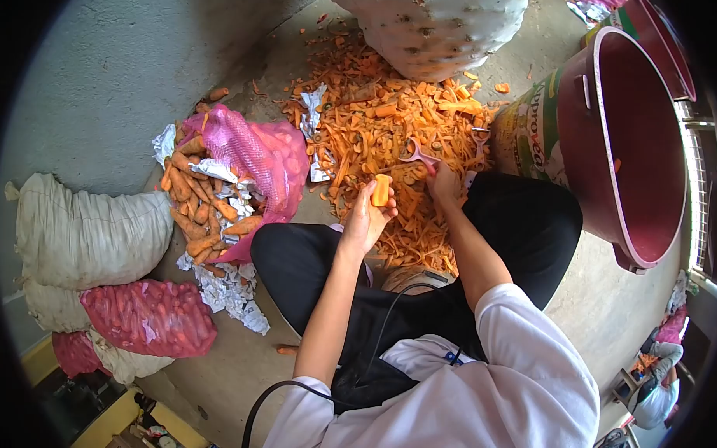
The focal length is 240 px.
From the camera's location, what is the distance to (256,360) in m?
0.969

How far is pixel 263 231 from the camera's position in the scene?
16.51 inches

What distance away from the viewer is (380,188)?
40.4 centimetres

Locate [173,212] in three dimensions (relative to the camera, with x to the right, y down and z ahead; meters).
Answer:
(-0.564, -0.036, 0.569)

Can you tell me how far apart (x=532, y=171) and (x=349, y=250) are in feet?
1.387

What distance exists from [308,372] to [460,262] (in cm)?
29.8

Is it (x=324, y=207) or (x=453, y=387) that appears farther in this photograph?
(x=324, y=207)

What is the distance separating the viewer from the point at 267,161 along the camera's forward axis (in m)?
0.505

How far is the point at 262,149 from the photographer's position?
1.595 ft

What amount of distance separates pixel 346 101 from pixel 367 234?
1.430 feet

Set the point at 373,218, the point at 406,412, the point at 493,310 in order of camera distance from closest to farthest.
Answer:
the point at 406,412 → the point at 493,310 → the point at 373,218

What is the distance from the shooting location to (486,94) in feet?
1.996

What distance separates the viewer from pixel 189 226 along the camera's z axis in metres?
0.568

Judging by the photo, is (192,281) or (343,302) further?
(192,281)

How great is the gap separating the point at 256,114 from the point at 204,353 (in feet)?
3.493

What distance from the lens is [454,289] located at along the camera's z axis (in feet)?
1.260

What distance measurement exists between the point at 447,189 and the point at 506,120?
0.294m

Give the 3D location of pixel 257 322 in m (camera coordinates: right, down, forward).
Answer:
(-0.414, 0.403, 0.862)

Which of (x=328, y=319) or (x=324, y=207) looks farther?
(x=324, y=207)

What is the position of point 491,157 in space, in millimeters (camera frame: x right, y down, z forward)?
(411, -208, 639)

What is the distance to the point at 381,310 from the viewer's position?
400 mm

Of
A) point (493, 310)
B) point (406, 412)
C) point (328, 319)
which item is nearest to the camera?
point (406, 412)

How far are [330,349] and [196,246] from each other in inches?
18.17
